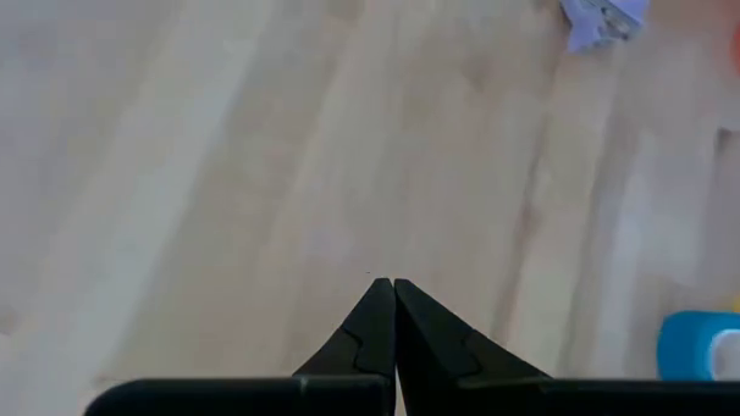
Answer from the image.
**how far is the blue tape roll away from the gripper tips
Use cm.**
The blue tape roll is located 24.5 centimetres from the end effector's fingertips.

